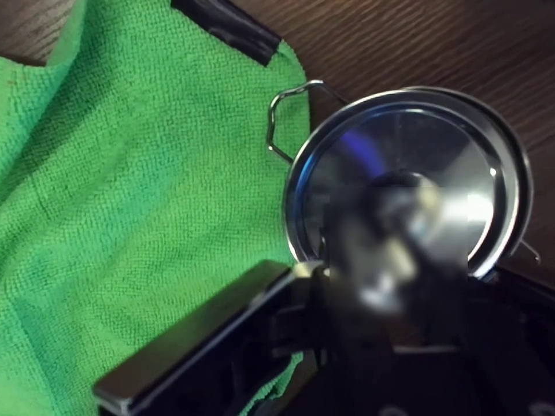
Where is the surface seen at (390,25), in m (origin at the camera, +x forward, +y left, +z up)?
(0.188, -0.051, 0.082)

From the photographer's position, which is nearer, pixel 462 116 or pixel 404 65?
pixel 462 116

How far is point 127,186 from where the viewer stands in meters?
0.200

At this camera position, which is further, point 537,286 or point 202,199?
point 202,199

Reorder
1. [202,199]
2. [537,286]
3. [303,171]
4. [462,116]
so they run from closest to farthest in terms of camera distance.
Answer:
[537,286]
[462,116]
[303,171]
[202,199]

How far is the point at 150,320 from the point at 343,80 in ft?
0.541

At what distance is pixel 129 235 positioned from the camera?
0.720 feet

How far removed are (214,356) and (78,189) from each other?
0.154m

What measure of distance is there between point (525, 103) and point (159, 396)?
19.9 centimetres

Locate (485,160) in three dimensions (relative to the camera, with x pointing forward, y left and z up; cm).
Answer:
(16.9, -8.5, 1.9)

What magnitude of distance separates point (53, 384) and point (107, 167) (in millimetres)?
127

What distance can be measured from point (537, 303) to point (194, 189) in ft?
0.511

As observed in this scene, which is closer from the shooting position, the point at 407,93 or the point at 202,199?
the point at 407,93

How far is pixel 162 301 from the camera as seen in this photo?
23.5 cm

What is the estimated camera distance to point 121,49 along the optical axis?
0.634 feet

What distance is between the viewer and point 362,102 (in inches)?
6.65

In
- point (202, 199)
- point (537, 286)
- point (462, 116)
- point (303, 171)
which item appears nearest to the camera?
point (537, 286)

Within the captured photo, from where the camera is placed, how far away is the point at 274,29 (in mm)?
191

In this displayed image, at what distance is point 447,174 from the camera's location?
174 millimetres

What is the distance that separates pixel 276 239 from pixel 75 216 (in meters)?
0.096

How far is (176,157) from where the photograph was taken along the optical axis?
0.204m

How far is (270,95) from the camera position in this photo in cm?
19.8

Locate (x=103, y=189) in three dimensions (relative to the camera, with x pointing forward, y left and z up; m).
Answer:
(0.201, 0.080, 0.008)
